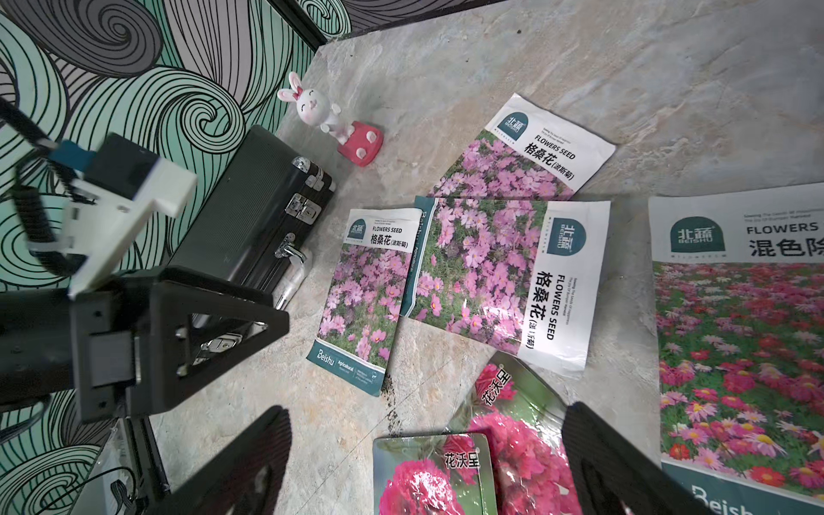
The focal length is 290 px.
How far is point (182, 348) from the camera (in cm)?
16.8
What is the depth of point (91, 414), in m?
0.149
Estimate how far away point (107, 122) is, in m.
0.450
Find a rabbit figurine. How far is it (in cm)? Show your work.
Location: (319, 111)
Edge pixels: (306, 123), (326, 96)
Size in the image = √((326 - 306)² + (123 - 96)²) = 34 px
True size ≈ 4.0 cm
Depth = focal length × true size / size in the image = 290 × 4.0 / 34 = 34.1 cm
